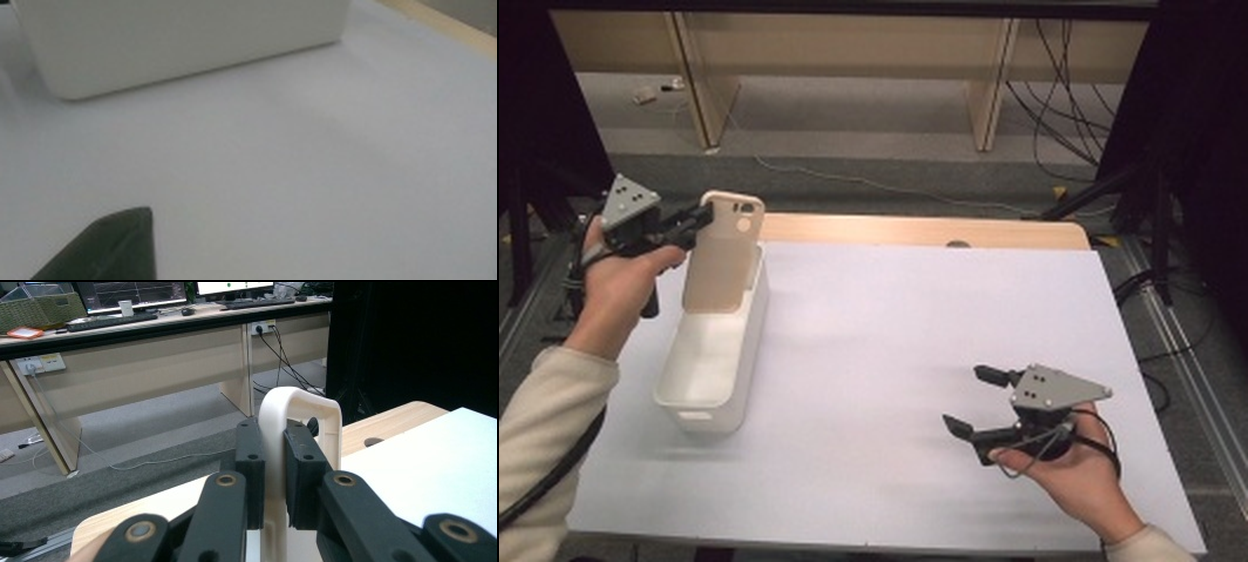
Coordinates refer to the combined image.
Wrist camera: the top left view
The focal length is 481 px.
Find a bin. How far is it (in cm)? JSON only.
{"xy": [182, 5], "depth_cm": 33.6}
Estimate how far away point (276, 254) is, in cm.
24.5
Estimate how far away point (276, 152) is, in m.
0.310
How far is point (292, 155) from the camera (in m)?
0.308
